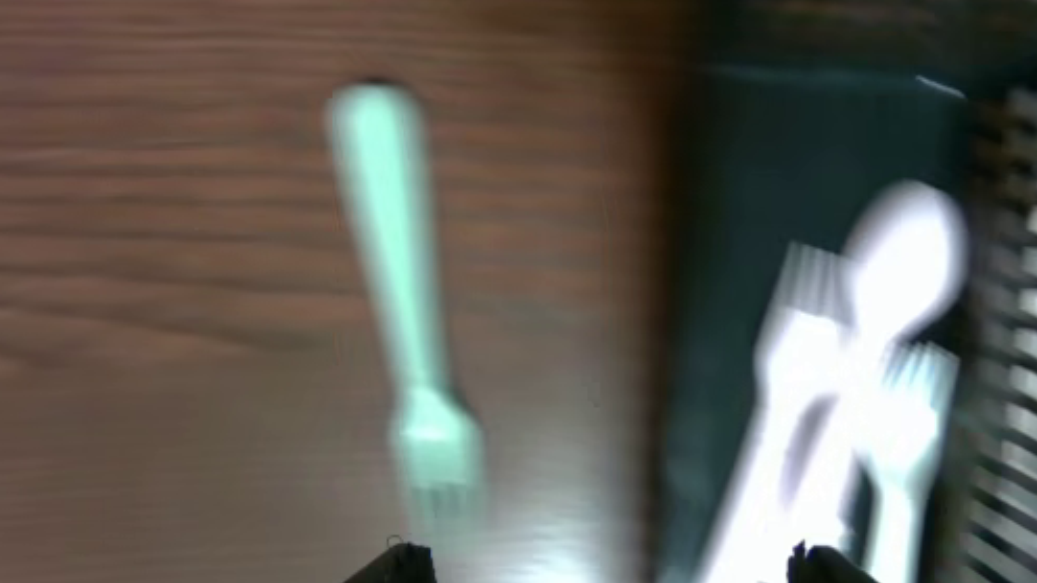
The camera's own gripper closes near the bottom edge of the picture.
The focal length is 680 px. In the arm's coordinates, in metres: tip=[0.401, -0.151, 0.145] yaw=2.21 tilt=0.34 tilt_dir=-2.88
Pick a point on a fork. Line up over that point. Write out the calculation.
Fork: at (375, 111)
Where the gripper would land: (544, 375)
Gap right in the image ≈ -0.056 m
Gap up in the image ≈ 0.089 m
Image right, in the arm's axes = (cos(yaw), sin(yaw)) = (cos(2.21), sin(2.21)) = (-0.597, 0.803)
Image up, in the arm's axes = (-sin(yaw), cos(yaw)) = (-0.803, -0.597)
Move = gap right × image right + gap up × image up = -0.056 × (-0.597, 0.803) + 0.089 × (-0.803, -0.597) = (-0.038, -0.098) m
Target = tip + move = (0.401, -0.151) + (-0.038, -0.098) = (0.363, -0.249) m
Length of the move = √((-0.038)² + (-0.098)²) = 0.105 m
Lined up to begin with (within 0.02 m)? 0.105 ≥ 0.02, so no
